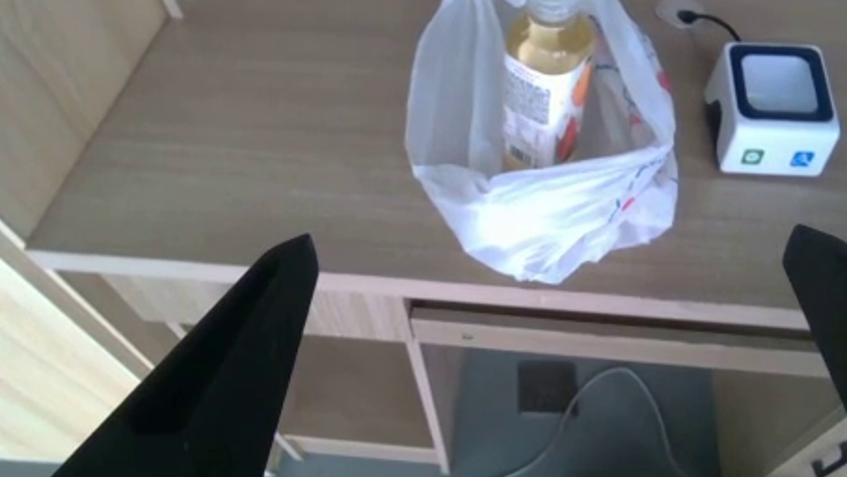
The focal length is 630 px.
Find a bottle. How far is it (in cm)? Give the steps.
Location: (551, 34)
Edges: (506, 67), (590, 73)
Size in the image = sqrt((590 - 506)^2 + (73 - 67)^2) = 84 px
Real size: about 6.3 cm
Distance = focal length * real size / size in the image = 630 * 6.3 / 84 = 47.2 cm
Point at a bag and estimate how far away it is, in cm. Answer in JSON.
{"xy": [538, 220], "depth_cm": 43.7}
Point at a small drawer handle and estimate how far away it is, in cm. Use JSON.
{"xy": [823, 470], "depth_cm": 79.5}
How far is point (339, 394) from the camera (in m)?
1.04
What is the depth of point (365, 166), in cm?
55.8
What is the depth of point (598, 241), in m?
0.44
